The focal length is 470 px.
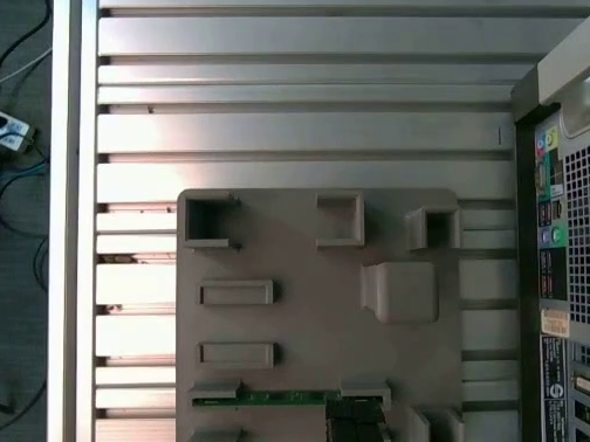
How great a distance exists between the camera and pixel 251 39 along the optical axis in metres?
0.382

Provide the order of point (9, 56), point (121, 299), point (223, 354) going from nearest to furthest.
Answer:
point (223, 354) < point (121, 299) < point (9, 56)

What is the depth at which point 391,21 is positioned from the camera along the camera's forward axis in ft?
1.239

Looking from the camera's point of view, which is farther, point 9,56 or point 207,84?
point 9,56

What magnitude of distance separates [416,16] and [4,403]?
1.322 m

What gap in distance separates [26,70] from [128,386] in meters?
1.198

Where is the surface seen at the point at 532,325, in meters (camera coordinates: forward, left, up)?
(0.332, -0.177, -0.078)

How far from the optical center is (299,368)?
1.134ft

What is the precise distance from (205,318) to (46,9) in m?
1.273

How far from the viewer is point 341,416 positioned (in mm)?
150

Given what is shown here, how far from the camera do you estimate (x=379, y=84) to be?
0.374m

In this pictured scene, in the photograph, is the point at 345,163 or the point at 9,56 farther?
the point at 9,56

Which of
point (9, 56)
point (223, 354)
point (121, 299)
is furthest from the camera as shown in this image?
point (9, 56)

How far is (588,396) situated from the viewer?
297 mm

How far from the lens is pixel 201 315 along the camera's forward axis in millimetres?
351

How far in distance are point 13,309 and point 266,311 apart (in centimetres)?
111.6

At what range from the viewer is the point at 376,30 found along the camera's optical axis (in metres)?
0.378

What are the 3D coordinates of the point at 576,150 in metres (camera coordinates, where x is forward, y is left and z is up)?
(0.289, -0.181, 0.046)

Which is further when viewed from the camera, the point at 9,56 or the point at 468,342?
the point at 9,56

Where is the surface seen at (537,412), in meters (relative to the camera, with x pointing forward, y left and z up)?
(0.326, -0.181, -0.142)

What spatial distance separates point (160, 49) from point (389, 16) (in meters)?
0.186

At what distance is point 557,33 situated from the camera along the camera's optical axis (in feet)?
1.215

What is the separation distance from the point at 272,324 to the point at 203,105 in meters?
0.182
